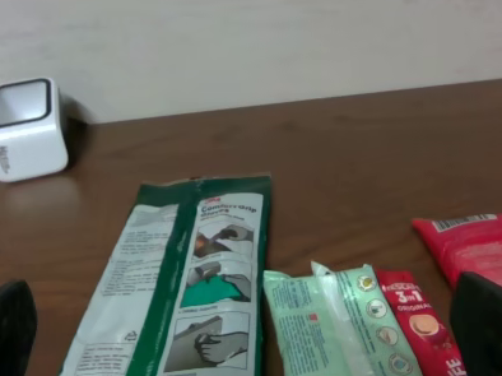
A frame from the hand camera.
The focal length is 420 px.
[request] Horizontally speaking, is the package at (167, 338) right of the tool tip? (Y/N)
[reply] N
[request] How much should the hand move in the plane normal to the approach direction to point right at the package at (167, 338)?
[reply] 0.04 m left and 0.14 m down
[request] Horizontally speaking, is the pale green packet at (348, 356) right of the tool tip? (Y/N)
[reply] Y
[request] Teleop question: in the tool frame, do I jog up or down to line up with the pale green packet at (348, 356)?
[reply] down
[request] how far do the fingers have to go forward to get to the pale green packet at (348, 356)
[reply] approx. 0.10 m
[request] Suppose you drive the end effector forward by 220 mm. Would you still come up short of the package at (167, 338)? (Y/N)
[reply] N
